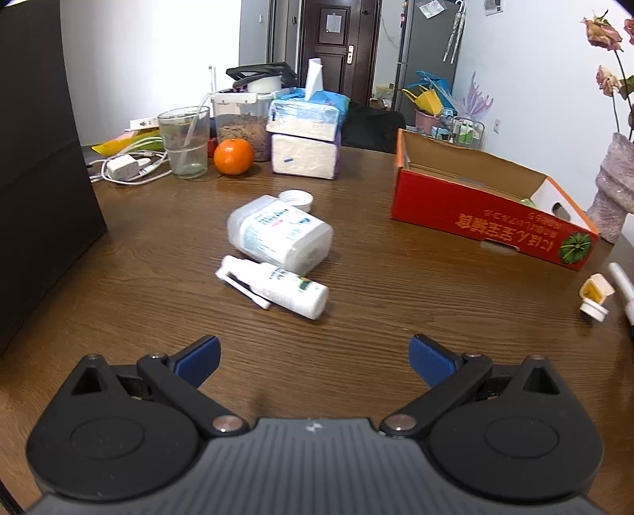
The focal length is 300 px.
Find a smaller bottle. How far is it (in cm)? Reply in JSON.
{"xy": [302, 296], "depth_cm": 22.4}
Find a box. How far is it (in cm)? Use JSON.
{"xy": [452, 188], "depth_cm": 31.3}
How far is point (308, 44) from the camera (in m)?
3.563
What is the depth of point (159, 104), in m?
2.369
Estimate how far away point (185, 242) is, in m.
0.304
